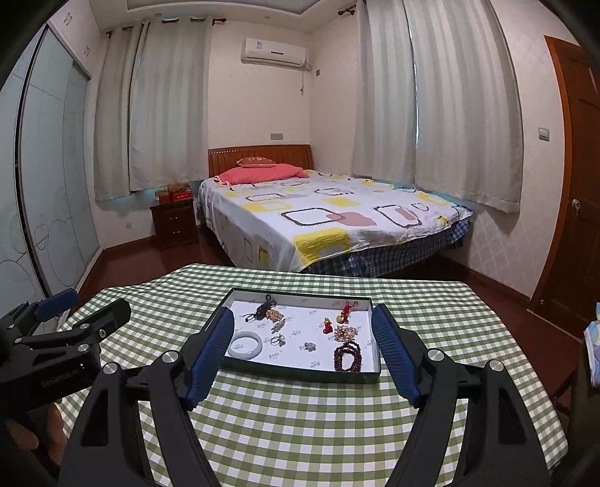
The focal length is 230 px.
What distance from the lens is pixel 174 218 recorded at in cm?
202.5

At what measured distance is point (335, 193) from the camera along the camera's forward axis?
59.04 inches

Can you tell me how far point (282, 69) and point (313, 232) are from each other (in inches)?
111.74

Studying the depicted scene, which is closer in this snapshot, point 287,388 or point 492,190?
point 287,388

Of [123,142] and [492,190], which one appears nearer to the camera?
[492,190]

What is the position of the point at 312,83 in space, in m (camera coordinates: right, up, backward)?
(0.133, 2.284, -2.533)

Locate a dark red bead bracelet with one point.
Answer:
[348, 356]

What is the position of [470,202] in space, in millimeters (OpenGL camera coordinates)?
(1221, 358, -1332)

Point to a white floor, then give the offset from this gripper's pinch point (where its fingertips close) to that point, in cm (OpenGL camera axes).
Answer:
(288, 357), offset (-2.7, -15.8, -25.8)

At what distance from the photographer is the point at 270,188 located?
5.703 feet

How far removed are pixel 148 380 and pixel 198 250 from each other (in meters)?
2.21

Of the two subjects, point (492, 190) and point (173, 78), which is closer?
point (492, 190)

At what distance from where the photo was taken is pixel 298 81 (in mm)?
2524

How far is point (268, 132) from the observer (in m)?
2.62

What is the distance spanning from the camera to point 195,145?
82.86 inches

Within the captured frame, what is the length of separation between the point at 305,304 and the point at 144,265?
194.1cm

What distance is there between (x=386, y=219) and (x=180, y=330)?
0.95 meters

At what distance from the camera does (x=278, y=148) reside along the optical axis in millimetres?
2721

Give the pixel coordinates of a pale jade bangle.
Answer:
(245, 345)

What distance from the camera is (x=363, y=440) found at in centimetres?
23.0
